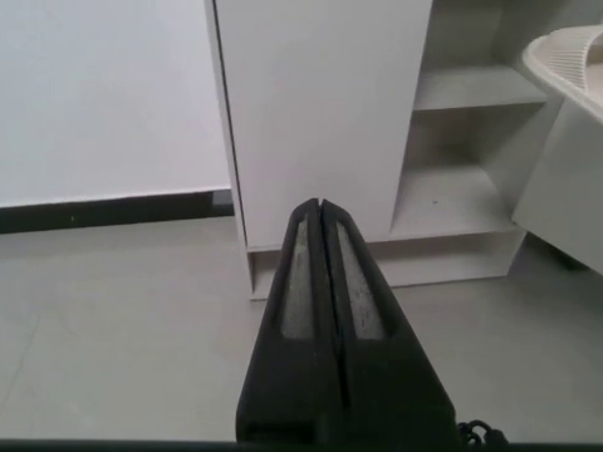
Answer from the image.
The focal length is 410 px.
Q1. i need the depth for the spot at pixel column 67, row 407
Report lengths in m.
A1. roughly 0.605m

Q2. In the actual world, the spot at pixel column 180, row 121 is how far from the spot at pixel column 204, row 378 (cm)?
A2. roughly 46.8cm

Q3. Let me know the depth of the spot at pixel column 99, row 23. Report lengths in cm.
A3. roughly 64.5cm

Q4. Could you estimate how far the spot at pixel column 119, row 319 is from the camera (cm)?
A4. roughly 71.5cm

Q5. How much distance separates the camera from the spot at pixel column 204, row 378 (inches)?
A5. roughly 25.4in

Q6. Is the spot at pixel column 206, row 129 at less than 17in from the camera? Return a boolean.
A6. false

